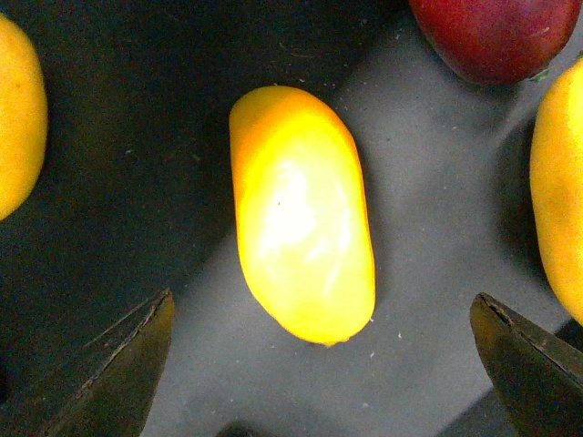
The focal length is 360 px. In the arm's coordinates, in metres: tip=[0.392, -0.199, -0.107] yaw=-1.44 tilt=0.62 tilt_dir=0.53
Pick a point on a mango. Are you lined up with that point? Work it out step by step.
Mango: pixel (300, 213)
Going straight down, the gripper lands at: (342, 284)
Gap right in the picture ≈ -0.016 m
Gap up in the picture ≈ 0.028 m
Picture right, in the arm's axes = (cos(yaw), sin(yaw)) = (cos(-1.44), sin(-1.44)) = (0.130, -0.991)
Picture up, in the arm's axes = (-sin(yaw), cos(yaw)) = (0.991, 0.130)
Move = gap right × picture right + gap up × picture up = -0.016 × (0.130, -0.991) + 0.028 × (0.991, 0.130) = (0.026, 0.019) m
New position = tip + move = (0.392, -0.199) + (0.026, 0.019) = (0.418, -0.180) m
Length of the move = √(0.026² + 0.019²) = 0.032 m
Lined up (within 0.02 m)? 0.032 ≥ 0.02, so no
